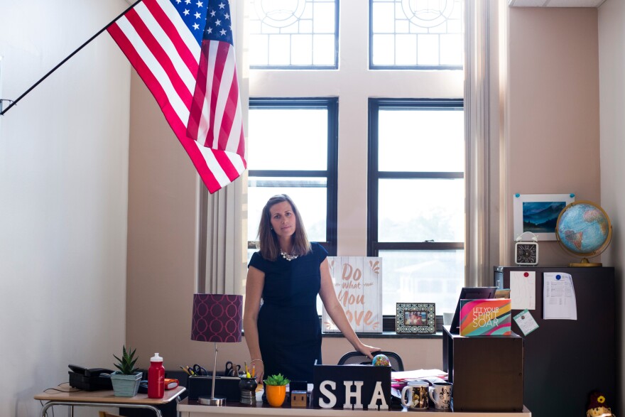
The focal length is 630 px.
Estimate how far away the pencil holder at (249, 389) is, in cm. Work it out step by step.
Endpoints: (248, 377), (248, 405)
Physical span ≈ 12.0 cm
Apparent span = 405 − 377 = 28 px
Distance = focal length × physical span ÷ apparent span = 630 × 12.0 ÷ 28 = 270.0 cm
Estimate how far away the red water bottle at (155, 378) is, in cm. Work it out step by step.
Endpoints: (156, 352), (156, 399)
Physical span ≈ 23.4 cm
Apparent span = 399 − 352 = 47 px
Distance = focal length × physical span ÷ apparent span = 630 × 23.4 ÷ 47 = 313.7 cm
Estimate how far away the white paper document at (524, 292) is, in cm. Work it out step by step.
Endpoints: (521, 271), (521, 309)
Physical span ≈ 25.4 cm
Apparent span = 309 − 271 = 38 px
Distance = focal length × physical span ÷ apparent span = 630 × 25.4 ÷ 38 = 421.1 cm
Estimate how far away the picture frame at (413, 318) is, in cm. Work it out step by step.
Endpoints: (395, 318), (436, 318)
Physical span ≈ 30.6 cm
Apparent span = 436 − 395 = 41 px
Distance = focal length × physical span ÷ apparent span = 630 × 30.6 ÷ 41 = 470.2 cm
